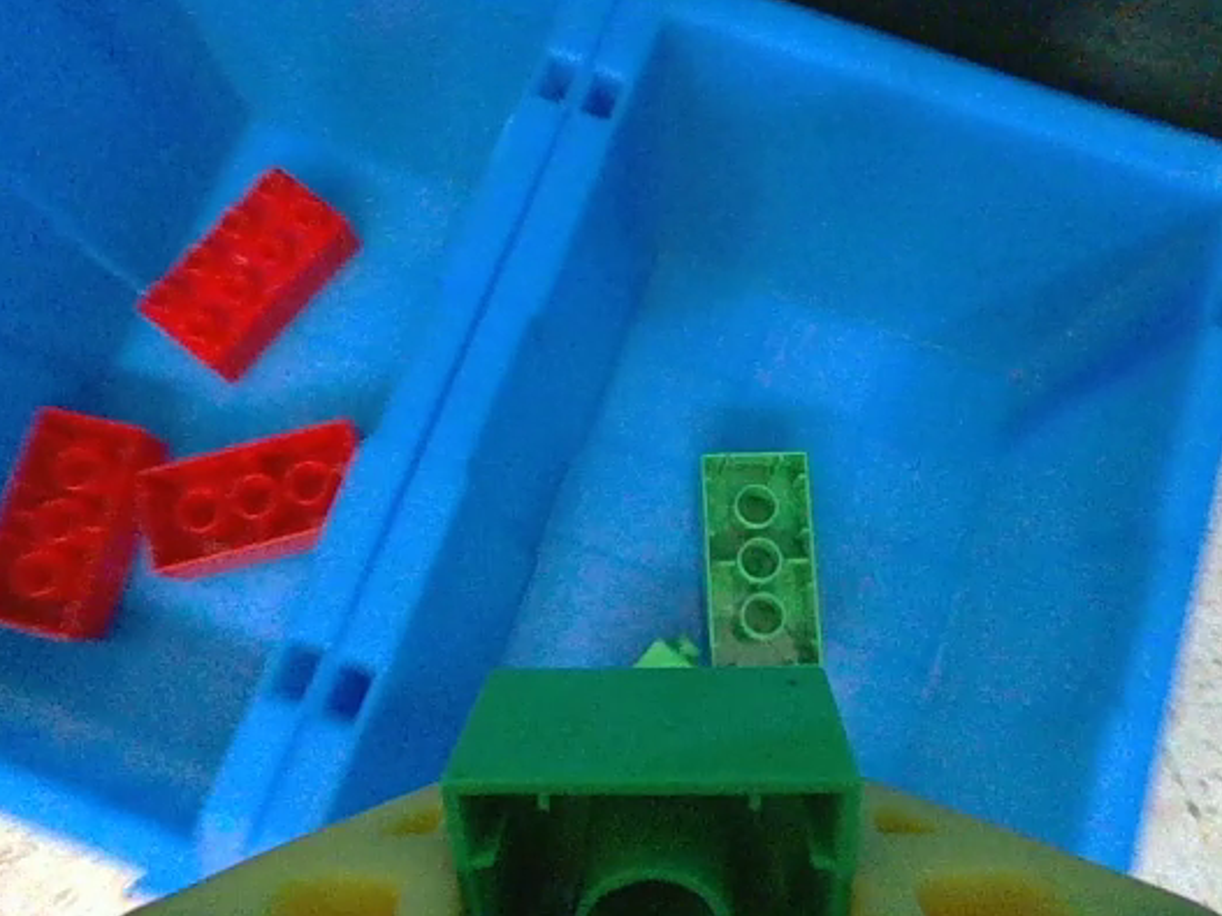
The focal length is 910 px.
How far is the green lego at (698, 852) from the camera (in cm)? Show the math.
Actual size ≈ 3.1 cm
Endpoints: (453, 852), (854, 852)
Size in pixels = 854 - 453 = 401 px
Depth = focal length · actual size / size in pixels = 910 · 3.1 / 401 = 7.0 cm
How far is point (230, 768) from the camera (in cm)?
16.6
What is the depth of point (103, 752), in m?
0.260
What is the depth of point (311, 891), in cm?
7.0
